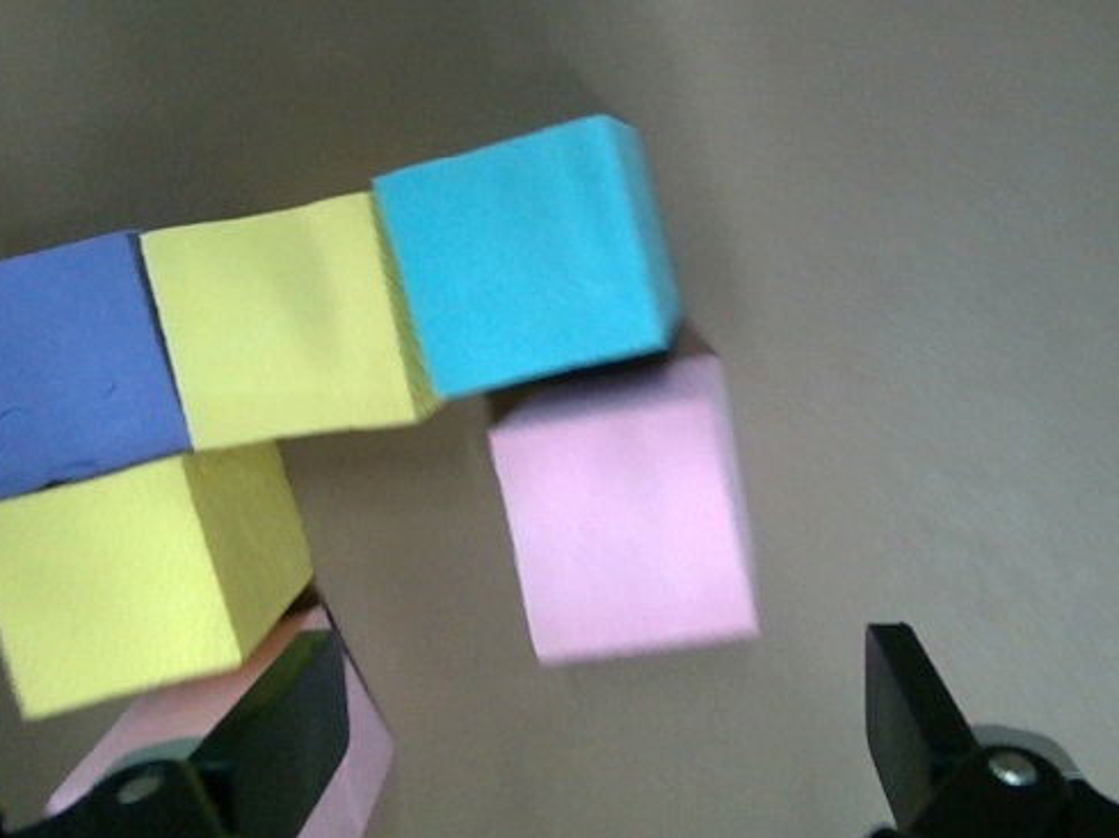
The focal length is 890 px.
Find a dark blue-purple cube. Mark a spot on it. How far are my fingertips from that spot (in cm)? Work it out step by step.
Where the fingertips would meet: at (607, 635), depth ≈ 16.4 cm
Dark blue-purple cube: at (55, 361), depth ≈ 22.4 cm
Forward = object depth - fingertip depth = 22.4 - 16.4 = 6.0 cm
Right of the fingertips ≈ -14.5 cm
Down from the fingertips ≈ -4.8 cm
Distance = sqrt(forward^2 + right^2 + down^2) = sqrt(6.0^2 + (-14.5)^2 + (-4.8)^2) = 16.4 cm
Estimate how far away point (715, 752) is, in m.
0.29
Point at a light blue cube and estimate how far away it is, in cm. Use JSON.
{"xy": [528, 252], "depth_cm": 21.2}
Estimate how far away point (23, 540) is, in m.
0.23
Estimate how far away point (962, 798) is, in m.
0.10
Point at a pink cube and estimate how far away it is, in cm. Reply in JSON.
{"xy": [626, 503], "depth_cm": 22.4}
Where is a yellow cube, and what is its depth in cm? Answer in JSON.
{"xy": [291, 318], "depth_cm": 22.0}
